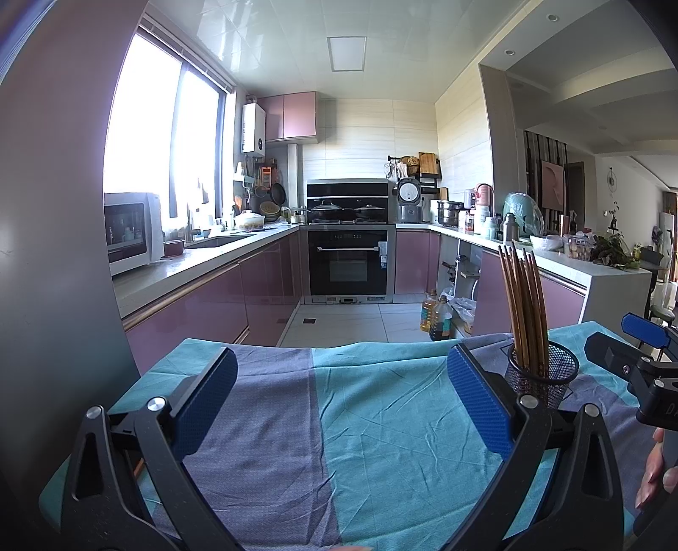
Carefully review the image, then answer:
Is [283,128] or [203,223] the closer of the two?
[203,223]

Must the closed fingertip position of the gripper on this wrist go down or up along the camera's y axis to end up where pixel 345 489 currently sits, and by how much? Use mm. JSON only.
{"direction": "down", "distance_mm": 157}

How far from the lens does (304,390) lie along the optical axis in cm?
31.1

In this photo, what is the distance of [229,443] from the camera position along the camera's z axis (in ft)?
0.717

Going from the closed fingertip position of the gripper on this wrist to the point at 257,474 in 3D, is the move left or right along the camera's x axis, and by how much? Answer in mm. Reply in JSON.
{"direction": "left", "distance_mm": 79}

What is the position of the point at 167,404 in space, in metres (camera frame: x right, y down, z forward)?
(-0.056, 0.042, 0.063)

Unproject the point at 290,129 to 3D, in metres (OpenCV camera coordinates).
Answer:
(-0.523, -1.497, 2.378)

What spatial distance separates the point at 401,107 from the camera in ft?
8.186

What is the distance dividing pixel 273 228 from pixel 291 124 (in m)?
1.232

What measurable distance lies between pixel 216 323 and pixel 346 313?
159.7 cm

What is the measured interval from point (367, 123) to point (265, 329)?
2404 millimetres

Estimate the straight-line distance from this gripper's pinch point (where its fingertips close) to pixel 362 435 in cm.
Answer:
18.1

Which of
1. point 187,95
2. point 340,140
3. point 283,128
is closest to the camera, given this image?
point 187,95

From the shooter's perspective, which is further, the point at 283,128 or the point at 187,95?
the point at 283,128

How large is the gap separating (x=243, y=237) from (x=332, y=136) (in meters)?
1.709

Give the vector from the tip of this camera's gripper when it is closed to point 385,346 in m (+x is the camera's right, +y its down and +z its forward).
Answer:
(0.072, 0.081, 0.280)

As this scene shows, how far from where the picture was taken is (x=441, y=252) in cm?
213.6

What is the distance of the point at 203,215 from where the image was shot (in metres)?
1.429

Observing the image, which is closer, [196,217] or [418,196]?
[196,217]

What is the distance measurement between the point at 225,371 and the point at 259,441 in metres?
0.194

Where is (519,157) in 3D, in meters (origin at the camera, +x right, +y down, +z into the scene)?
(1.365, -0.904, 1.516)

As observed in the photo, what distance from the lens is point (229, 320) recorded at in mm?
954

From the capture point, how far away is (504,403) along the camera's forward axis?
65 mm

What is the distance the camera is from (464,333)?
1.619 metres

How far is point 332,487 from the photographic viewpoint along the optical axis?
0.178 metres

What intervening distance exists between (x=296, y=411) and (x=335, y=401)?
5.0cm

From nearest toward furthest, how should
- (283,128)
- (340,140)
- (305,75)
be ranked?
(305,75) → (283,128) → (340,140)
